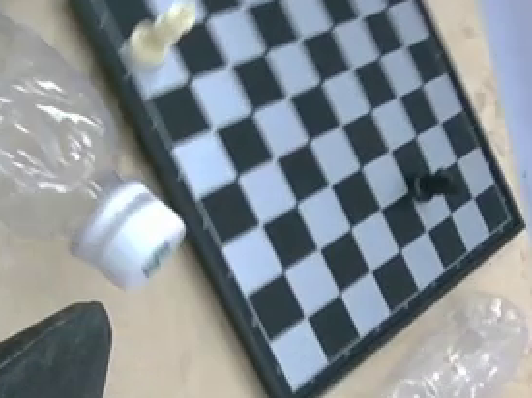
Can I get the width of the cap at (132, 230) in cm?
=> approx. 2.6 cm
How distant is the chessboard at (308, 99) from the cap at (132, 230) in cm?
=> approx. 34.1 cm
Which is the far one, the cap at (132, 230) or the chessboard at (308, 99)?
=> the chessboard
